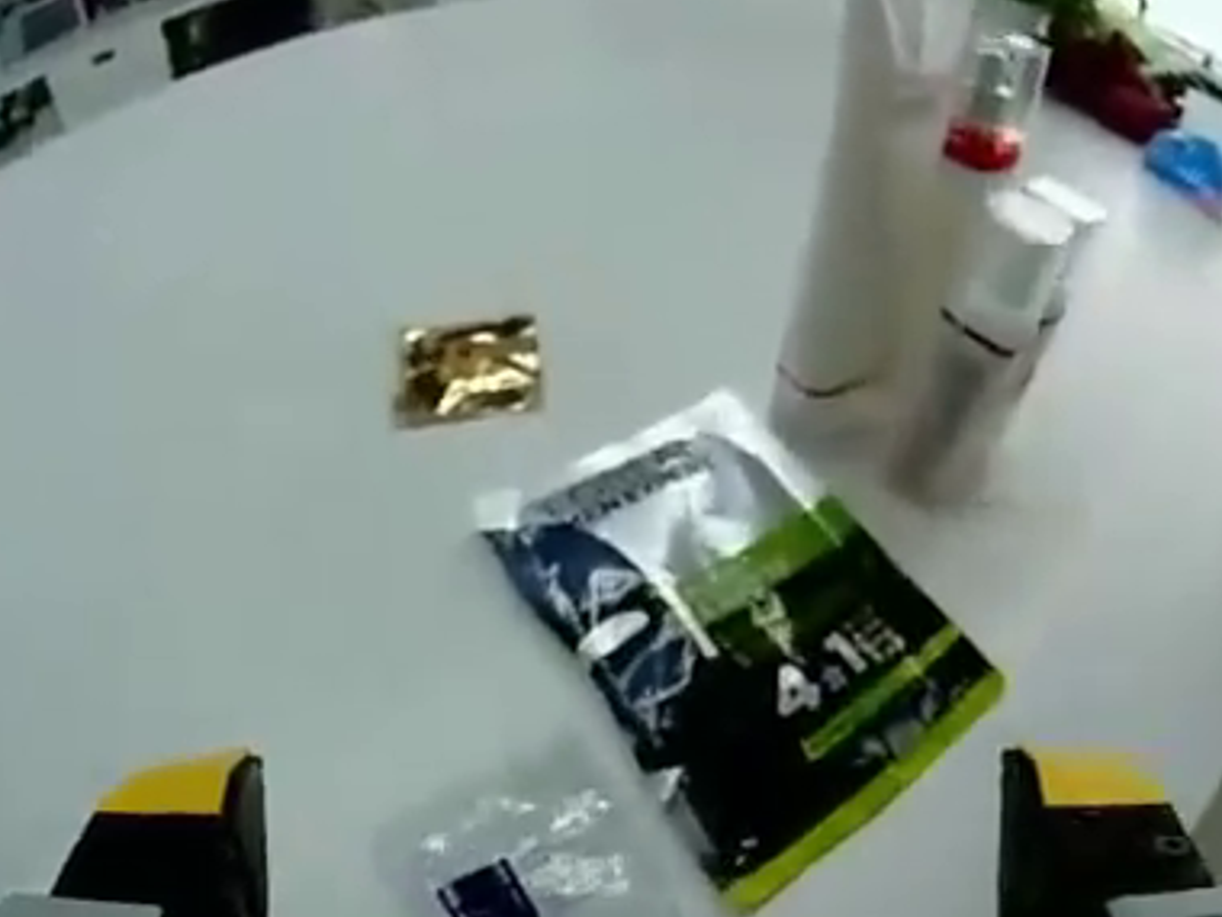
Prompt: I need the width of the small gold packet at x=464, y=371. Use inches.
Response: 2.4

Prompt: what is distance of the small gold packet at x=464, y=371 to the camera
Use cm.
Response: 28.6

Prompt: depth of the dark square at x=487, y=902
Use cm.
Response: 15.5

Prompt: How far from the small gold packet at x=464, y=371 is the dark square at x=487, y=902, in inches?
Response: 8.2

